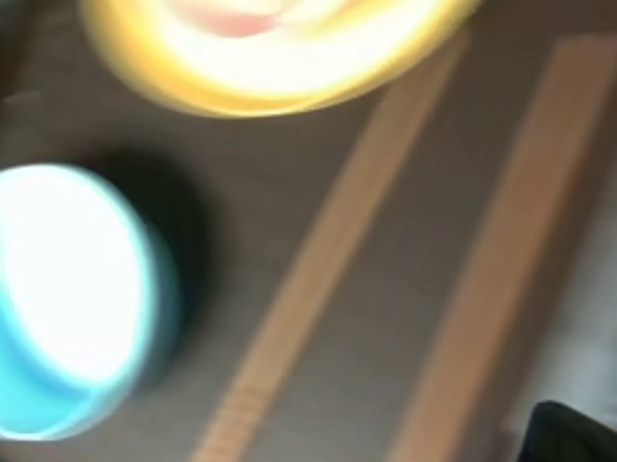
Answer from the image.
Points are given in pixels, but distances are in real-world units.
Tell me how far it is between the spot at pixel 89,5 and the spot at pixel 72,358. The spot at pixel 89,5 and the spot at pixel 72,358 are 18.0cm apart.
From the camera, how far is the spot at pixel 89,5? Measured from the camera, the spot at pixel 89,5 is 38.3cm away.
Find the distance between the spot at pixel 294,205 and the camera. The distance between the lens and the spot at pixel 294,205 is 34.0cm.
